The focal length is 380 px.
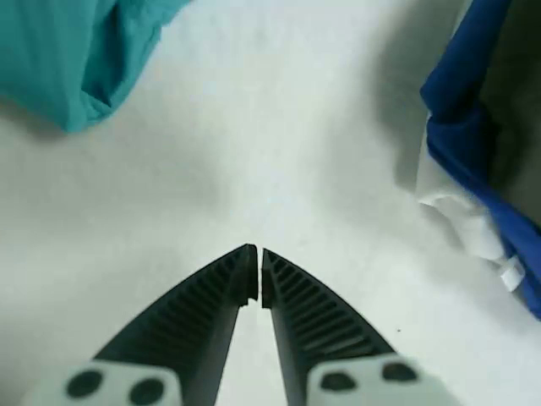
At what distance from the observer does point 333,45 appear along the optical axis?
158mm

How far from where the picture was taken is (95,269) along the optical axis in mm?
140

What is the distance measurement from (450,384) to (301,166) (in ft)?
0.410

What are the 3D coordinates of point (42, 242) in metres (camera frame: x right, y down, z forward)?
(-0.083, 0.014, 0.135)

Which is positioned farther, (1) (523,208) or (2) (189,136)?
(2) (189,136)

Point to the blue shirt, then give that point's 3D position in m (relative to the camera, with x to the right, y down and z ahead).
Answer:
[472, 161], at (0.065, -0.014, 0.129)

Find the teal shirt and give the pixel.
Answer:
[76, 50]

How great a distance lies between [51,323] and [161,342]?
74 millimetres

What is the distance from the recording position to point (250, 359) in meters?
0.155

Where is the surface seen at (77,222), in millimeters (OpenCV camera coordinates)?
(-72, 7, 138)

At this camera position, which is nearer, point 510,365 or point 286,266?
point 286,266

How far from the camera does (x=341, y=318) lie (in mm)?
95

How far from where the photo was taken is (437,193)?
0.151m

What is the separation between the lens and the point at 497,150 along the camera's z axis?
121 millimetres

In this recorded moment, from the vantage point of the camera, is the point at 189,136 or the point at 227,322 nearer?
the point at 227,322

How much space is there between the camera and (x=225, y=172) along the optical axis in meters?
0.150

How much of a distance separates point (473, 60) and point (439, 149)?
0.034 meters

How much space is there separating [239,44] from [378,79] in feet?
0.198

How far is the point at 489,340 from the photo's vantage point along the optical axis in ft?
0.603
